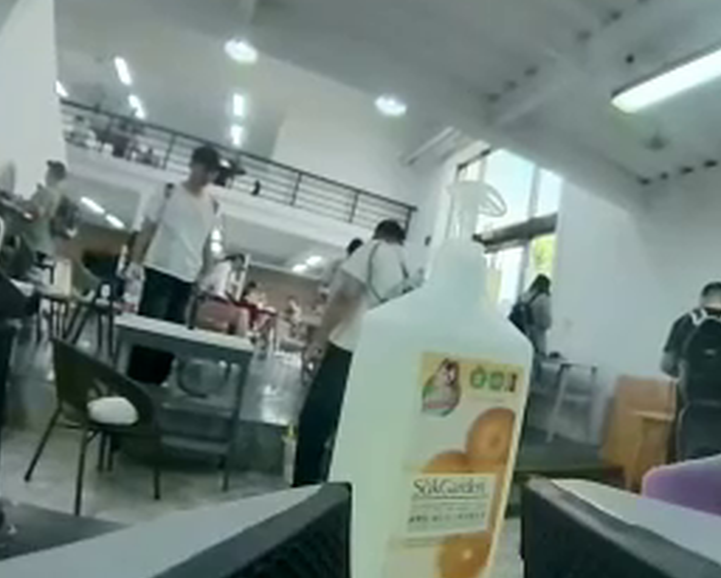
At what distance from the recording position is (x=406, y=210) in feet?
19.13

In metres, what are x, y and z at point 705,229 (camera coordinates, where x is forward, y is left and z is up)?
(3.072, -3.086, 0.530)

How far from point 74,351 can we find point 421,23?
8.722 feet

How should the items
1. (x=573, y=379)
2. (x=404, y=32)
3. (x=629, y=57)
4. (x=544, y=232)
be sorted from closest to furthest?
1. (x=629, y=57)
2. (x=404, y=32)
3. (x=573, y=379)
4. (x=544, y=232)

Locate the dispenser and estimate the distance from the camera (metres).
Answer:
(429, 497), 0.205 metres

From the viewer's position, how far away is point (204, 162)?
8.548 feet

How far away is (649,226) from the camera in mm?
3649

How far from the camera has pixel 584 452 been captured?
3.43 metres

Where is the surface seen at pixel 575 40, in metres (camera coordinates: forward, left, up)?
(2.213, -1.306, 1.571)

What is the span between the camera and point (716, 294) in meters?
1.95

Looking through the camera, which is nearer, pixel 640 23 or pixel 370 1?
pixel 640 23

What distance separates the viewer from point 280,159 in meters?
5.22

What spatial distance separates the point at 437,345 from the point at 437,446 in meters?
0.05

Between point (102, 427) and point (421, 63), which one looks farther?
point (421, 63)

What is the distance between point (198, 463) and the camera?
2436 mm

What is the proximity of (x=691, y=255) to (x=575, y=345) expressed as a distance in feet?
5.27

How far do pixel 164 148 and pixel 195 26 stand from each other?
3557 millimetres

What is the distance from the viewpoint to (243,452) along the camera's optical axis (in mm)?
2531
